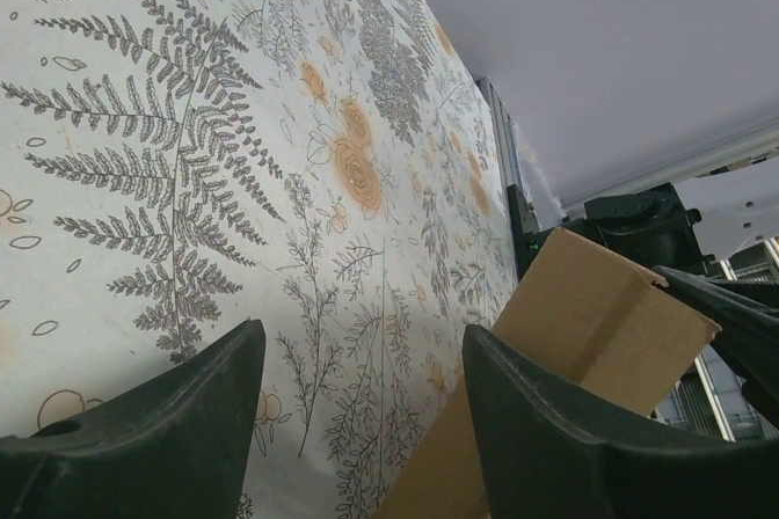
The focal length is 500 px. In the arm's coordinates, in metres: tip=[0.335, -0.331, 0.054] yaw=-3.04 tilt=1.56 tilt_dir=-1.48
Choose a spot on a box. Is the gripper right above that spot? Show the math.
Box: pixel (590, 321)
Where the gripper would land: (263, 374)
Offset right in the picture ~ 0.018 m
Offset up in the picture ~ -0.010 m (measured in the arm's xy plane; from this camera angle, the point appears above the landing spot)
Picture right, in the arm's axes = (cos(yaw), sin(yaw)) = (cos(-3.04), sin(-3.04)) = (-0.995, -0.101)
Picture up, in the arm's axes = (-sin(yaw), cos(yaw)) = (0.101, -0.995)
Move = offset right * picture right + offset up * picture up = 0.018 * (-0.995, -0.101) + (-0.010) * (0.101, -0.995) = (-0.019, 0.008) m
New position = tip + move = (0.335, -0.331) + (-0.019, 0.008) = (0.316, -0.323) m
Distance to move = sqrt((-0.019)**2 + 0.008**2) = 0.021 m
Lined up (within 0.02 m)? 0.021 >= 0.02, so no
